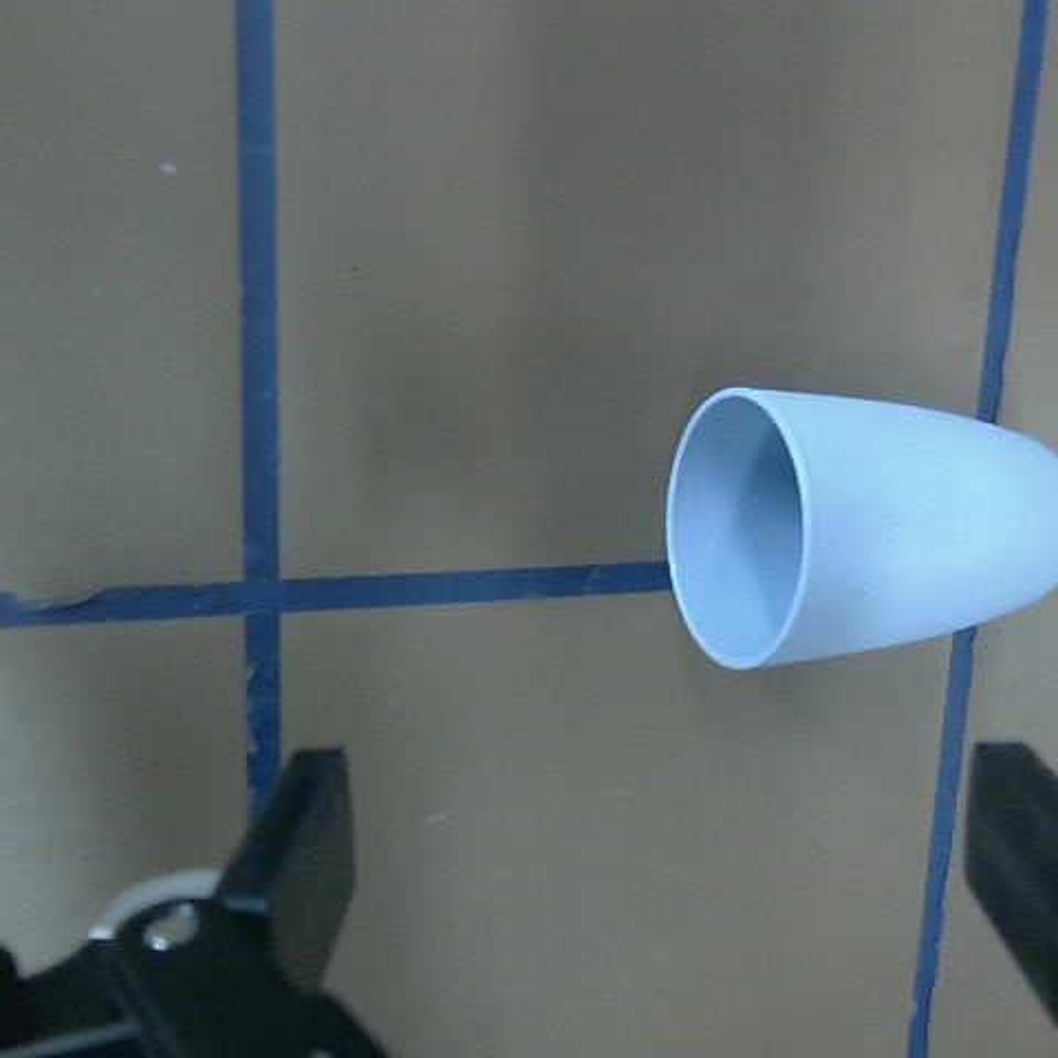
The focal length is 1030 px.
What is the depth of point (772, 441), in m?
0.31
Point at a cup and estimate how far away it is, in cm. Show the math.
Pixel: (865, 530)
Edge pixels: (858, 400), (887, 647)
Size in pixels = √((887 - 858)² + (647 - 400)²) = 249 px
Actual size ≈ 6.8 cm
Depth = focal length · actual size / size in pixels = 1030 · 6.8 / 249 = 28.1 cm
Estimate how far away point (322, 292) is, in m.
0.28
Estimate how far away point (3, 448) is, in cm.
26.8
